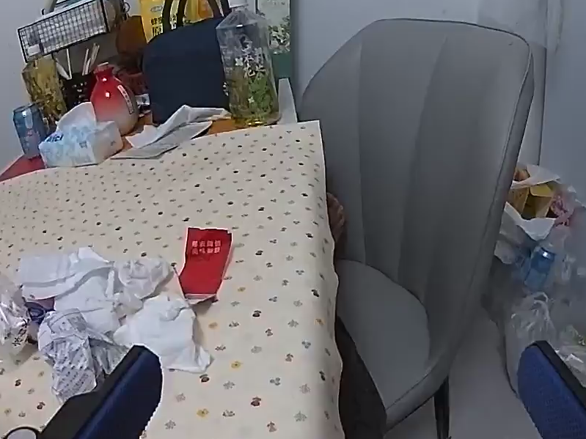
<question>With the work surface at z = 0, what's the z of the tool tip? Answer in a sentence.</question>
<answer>The tips are 15.0 centimetres up.</answer>
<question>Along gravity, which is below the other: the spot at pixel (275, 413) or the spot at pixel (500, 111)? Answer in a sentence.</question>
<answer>The spot at pixel (275, 413) is lower.</answer>
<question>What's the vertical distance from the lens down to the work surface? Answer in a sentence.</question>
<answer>The camera is at 24.9 centimetres.</answer>
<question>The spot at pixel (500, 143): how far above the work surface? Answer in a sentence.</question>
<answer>Its height is 3.6 centimetres.</answer>
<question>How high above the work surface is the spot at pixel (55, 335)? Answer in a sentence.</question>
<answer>Its height is 5.5 centimetres.</answer>
